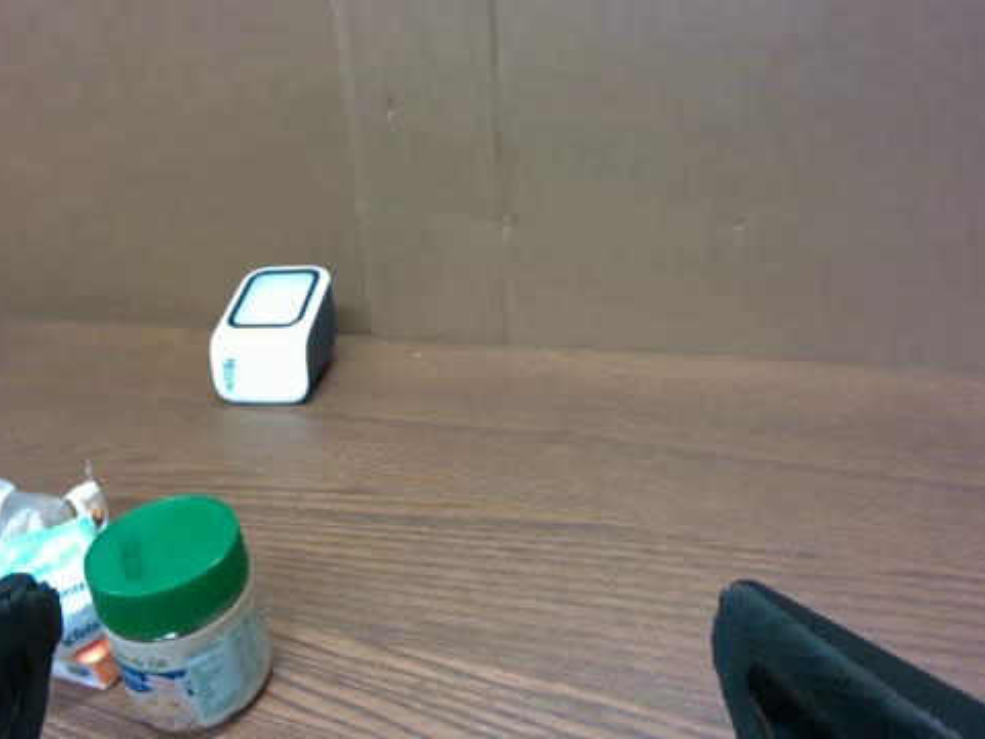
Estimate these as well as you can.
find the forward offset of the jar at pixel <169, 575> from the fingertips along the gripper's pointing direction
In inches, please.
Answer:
5.2in
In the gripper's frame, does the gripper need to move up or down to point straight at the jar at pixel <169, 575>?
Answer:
down
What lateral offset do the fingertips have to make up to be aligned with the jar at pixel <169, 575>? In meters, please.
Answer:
0.092m to the left
